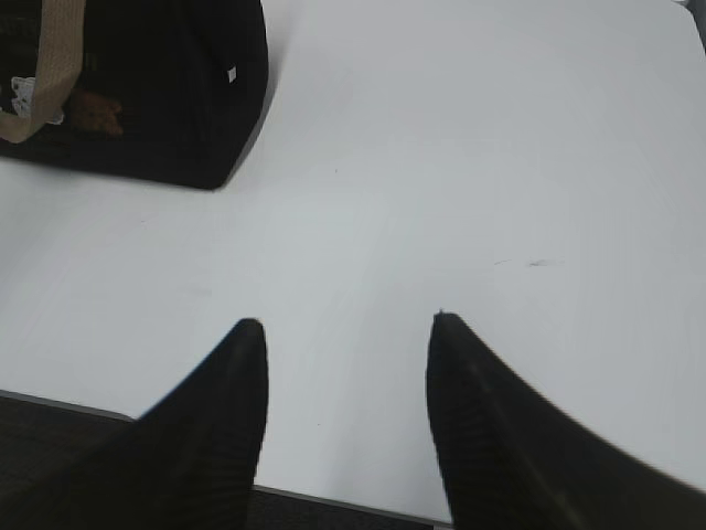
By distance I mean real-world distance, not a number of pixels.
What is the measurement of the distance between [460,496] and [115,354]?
0.326 m

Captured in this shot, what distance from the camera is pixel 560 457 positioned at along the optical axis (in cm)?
6.9

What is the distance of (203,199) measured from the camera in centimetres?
44.6

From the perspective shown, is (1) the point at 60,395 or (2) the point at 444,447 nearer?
(2) the point at 444,447

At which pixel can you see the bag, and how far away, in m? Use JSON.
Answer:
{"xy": [156, 89], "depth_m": 0.396}

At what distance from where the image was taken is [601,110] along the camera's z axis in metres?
0.518

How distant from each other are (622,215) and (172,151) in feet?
1.203

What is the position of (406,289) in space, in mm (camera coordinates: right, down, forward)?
(38, 33, 401)

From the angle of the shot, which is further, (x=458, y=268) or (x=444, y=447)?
(x=458, y=268)

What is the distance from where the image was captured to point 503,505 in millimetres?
74

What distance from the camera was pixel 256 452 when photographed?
0.354 ft

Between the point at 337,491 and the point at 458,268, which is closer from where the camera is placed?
the point at 337,491

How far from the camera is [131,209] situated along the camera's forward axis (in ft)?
1.438

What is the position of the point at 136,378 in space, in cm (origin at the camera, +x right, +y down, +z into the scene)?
(-14.4, 8.8, 35.8)

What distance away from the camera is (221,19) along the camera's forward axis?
1.296 feet

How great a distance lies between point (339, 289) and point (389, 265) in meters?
0.044

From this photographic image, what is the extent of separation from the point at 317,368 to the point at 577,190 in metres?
0.267

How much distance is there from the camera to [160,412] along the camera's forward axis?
81 millimetres
